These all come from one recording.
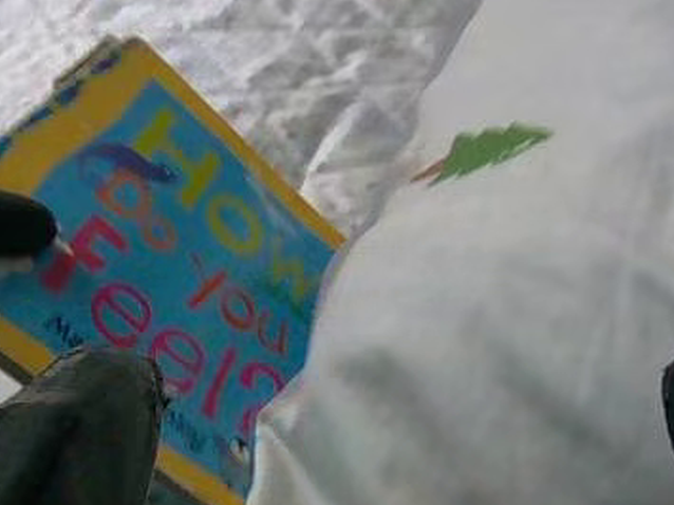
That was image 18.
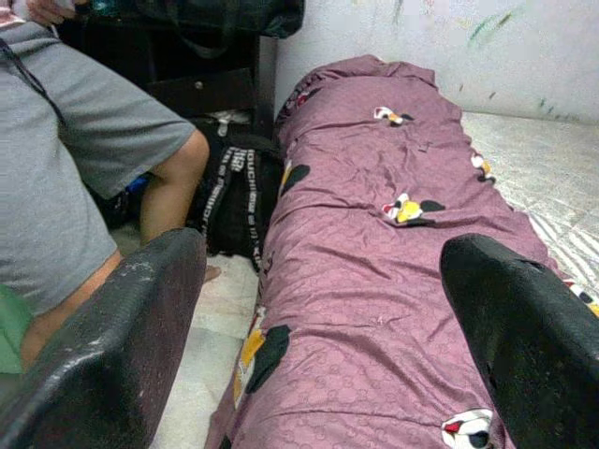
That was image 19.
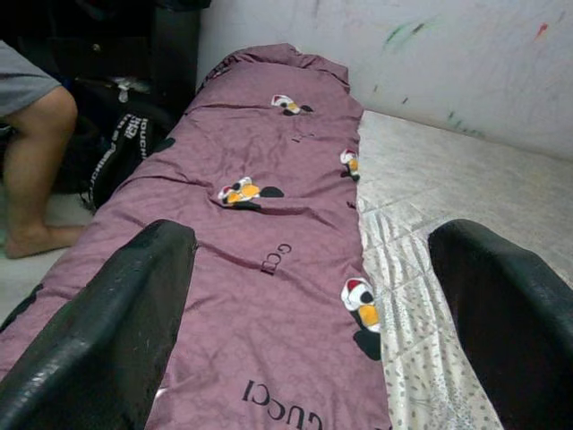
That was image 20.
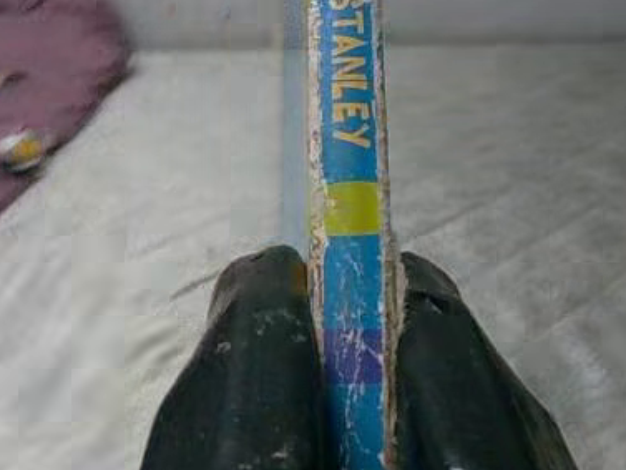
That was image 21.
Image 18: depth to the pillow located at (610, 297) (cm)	23
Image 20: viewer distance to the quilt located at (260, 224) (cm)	66
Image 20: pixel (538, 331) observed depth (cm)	6
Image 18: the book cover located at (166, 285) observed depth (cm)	30
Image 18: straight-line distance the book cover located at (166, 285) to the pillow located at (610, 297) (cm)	16
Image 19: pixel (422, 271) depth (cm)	61
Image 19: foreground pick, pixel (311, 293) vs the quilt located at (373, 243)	pixel (311, 293)
